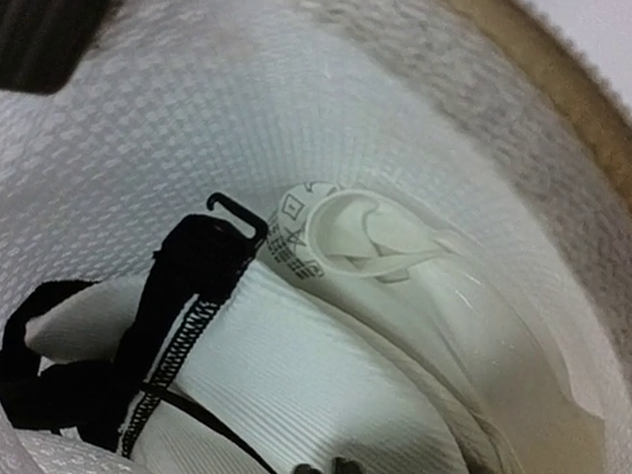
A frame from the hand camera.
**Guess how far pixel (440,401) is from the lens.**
Somewhere near 10.4 centimetres.

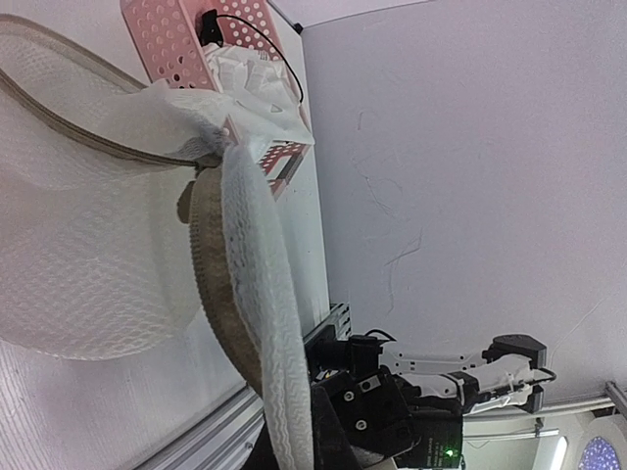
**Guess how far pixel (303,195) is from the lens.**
Somewhere near 68.8 centimetres.

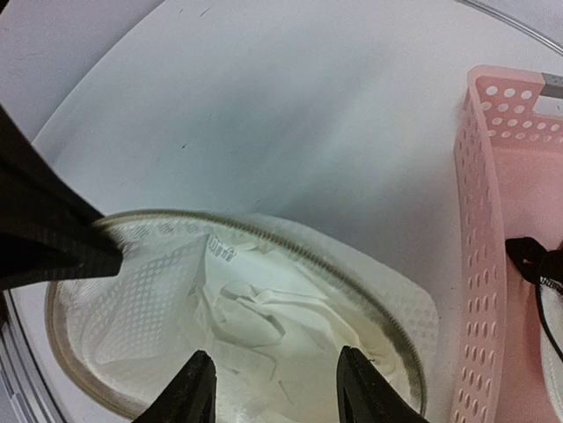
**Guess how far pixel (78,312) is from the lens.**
Somewhere near 11.5 centimetres.

